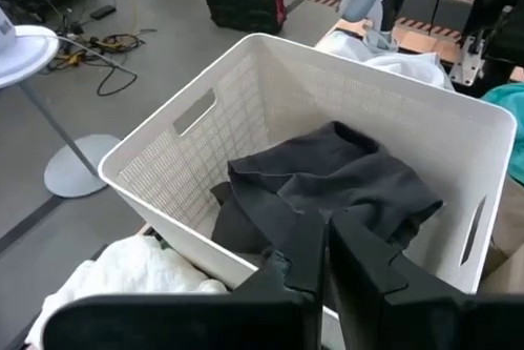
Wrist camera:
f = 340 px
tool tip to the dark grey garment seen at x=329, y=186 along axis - 10.5 inches
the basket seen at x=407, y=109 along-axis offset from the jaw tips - 13.6 inches
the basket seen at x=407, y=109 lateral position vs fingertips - right by 5.4 inches
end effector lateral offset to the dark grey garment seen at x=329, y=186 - right by 1.1 inches
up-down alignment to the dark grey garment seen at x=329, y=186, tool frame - down by 4.1 inches
